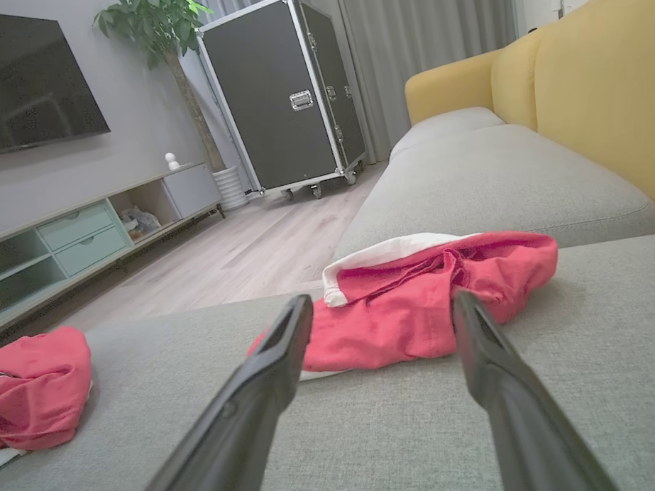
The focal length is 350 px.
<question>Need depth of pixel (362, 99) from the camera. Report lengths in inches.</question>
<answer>135.3</answer>
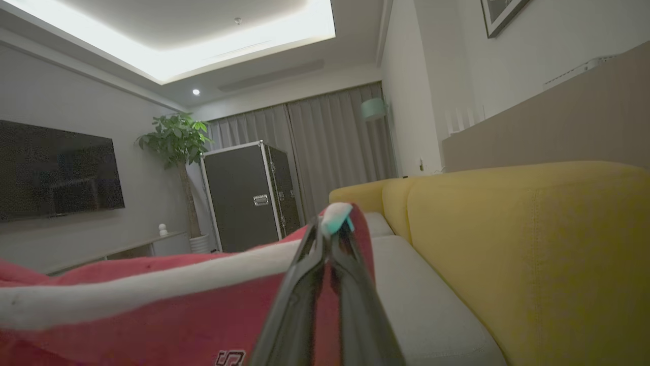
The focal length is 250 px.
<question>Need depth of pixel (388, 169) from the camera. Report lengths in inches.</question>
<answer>139.6</answer>
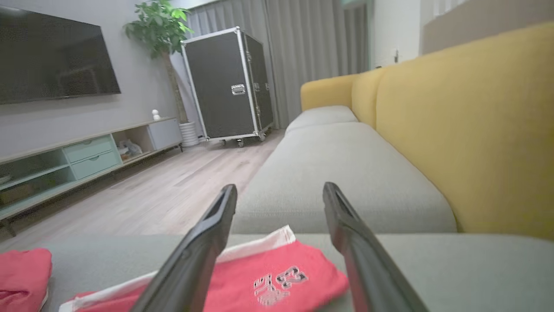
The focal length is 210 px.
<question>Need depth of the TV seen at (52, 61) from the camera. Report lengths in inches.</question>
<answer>68.5</answer>
